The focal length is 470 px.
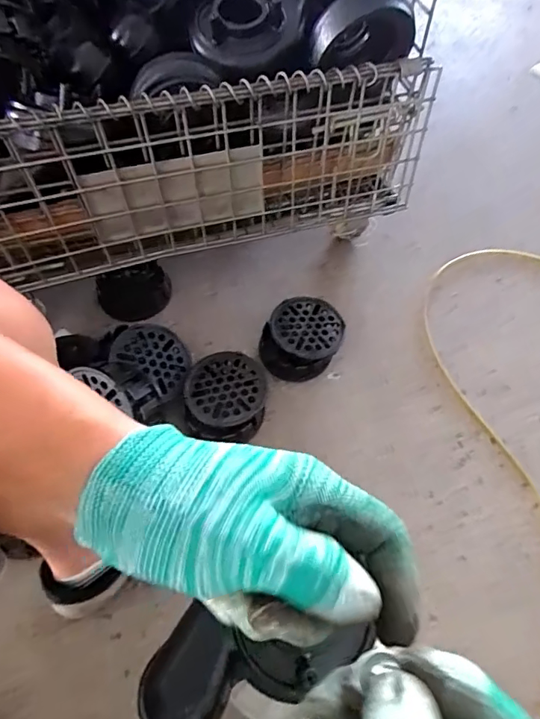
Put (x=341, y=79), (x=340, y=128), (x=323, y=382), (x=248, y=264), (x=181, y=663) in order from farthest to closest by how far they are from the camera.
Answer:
(x=248, y=264), (x=323, y=382), (x=340, y=128), (x=341, y=79), (x=181, y=663)

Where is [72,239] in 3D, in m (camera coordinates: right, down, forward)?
(-0.289, -0.178, 0.698)

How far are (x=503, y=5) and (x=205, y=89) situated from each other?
4.751 ft

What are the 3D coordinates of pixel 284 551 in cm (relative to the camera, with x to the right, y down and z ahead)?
(0.6, 7.3, 18.2)

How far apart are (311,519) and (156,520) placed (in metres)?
0.065

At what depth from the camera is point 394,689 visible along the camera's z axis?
0.496ft

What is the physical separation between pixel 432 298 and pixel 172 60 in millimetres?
601

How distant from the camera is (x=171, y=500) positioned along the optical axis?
7.49 inches

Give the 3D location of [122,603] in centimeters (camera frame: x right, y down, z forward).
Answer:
(-20.1, 33.6, 67.6)

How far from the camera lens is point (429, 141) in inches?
37.98

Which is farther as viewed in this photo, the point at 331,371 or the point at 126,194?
the point at 331,371

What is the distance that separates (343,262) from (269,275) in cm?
15.7

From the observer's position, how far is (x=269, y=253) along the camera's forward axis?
0.909 meters

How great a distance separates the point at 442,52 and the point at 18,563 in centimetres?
156.6

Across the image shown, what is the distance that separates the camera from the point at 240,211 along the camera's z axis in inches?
28.02

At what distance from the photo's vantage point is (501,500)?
28.37 inches

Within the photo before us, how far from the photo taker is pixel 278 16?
602 mm

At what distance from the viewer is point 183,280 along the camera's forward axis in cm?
90.5

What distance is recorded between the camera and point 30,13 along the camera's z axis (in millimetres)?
572

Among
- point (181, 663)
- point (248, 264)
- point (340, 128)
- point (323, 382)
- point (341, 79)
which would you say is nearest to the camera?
point (181, 663)

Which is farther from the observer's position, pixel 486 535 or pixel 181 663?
pixel 486 535

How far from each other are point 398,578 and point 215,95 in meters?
0.558

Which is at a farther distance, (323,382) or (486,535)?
(323,382)
